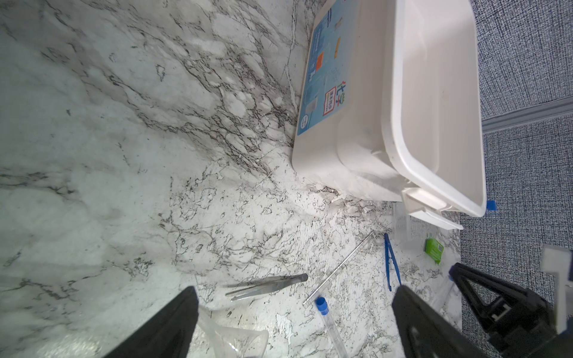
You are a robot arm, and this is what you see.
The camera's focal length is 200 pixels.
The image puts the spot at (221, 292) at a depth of 226 mm.
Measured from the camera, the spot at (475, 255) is 689 mm away.
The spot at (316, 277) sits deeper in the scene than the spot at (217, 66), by 60 mm.
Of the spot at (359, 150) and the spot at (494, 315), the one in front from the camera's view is the spot at (359, 150).
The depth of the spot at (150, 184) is 197 mm.
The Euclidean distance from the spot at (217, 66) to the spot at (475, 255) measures 919 mm.
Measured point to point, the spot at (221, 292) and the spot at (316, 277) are 143 mm apart.
